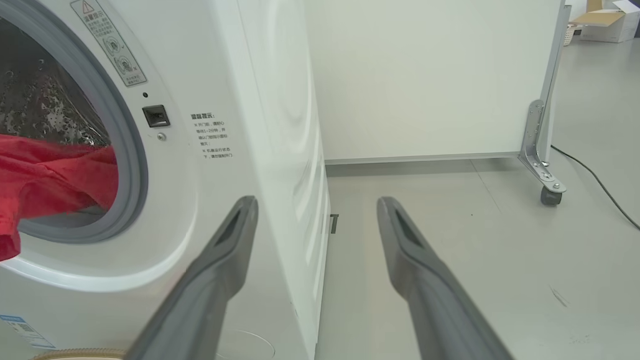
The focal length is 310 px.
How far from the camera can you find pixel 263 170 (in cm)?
32.2

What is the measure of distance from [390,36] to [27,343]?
115.9cm

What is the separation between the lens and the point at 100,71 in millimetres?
284

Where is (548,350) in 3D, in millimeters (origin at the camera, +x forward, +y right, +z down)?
(531, 406, 304)

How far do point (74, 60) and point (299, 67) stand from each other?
1.111 feet

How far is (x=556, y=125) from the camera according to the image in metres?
1.27

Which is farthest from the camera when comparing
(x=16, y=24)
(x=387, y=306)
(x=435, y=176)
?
(x=435, y=176)

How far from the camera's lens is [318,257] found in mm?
628

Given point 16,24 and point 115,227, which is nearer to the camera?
point 16,24

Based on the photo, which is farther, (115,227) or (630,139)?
(630,139)

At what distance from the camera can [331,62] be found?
88.4 centimetres

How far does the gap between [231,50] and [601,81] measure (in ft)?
7.21

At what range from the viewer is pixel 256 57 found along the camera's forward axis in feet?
1.05

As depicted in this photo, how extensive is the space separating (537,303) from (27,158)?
0.87 metres

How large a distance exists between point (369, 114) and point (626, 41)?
2900mm

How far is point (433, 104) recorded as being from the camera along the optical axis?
0.92 m

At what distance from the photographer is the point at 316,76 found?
0.90 m

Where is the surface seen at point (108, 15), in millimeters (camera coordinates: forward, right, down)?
(253, -181, -141)

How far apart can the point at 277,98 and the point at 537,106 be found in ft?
2.82

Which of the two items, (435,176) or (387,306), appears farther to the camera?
(435,176)

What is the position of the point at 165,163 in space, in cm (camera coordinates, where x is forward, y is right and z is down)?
(33.0, -17.4, -1.9)

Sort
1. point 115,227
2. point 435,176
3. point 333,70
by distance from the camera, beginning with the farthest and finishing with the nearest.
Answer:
1. point 435,176
2. point 333,70
3. point 115,227

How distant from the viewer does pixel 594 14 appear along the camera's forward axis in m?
2.71
